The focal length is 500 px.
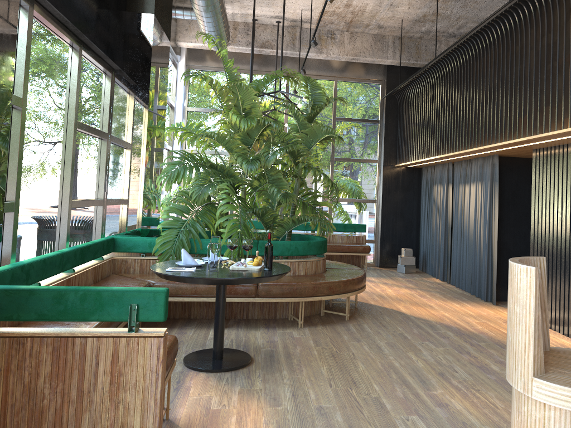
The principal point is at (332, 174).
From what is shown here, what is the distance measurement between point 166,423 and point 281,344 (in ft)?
5.53

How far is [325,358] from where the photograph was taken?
4.13 m

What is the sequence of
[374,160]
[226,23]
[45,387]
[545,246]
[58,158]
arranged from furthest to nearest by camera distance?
[374,160] → [226,23] → [545,246] → [58,158] → [45,387]

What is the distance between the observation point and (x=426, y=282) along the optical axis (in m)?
8.22

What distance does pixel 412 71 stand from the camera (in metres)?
10.1

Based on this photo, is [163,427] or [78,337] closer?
[78,337]

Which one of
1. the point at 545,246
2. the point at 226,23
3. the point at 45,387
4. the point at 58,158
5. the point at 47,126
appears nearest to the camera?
the point at 45,387

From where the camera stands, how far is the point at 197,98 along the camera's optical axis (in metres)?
9.62

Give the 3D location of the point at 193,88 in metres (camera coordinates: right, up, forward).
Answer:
(-2.70, 1.67, 9.62)

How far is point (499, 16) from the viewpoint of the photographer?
561 centimetres

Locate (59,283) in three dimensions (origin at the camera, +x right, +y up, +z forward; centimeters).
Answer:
(-208, -84, 378)

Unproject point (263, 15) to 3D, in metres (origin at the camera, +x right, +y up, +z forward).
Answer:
(-1.20, 2.75, 8.57)

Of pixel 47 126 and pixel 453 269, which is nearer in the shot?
pixel 47 126

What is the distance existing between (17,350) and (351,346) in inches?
110

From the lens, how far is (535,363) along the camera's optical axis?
1.84 m

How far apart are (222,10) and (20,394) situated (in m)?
4.92

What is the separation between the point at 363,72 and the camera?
33.0ft

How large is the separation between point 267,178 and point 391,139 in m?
4.38

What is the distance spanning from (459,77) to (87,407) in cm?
611

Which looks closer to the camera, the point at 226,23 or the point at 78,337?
the point at 78,337

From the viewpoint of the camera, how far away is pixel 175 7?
7739 millimetres

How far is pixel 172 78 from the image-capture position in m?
9.20

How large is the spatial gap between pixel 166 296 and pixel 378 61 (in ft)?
25.1
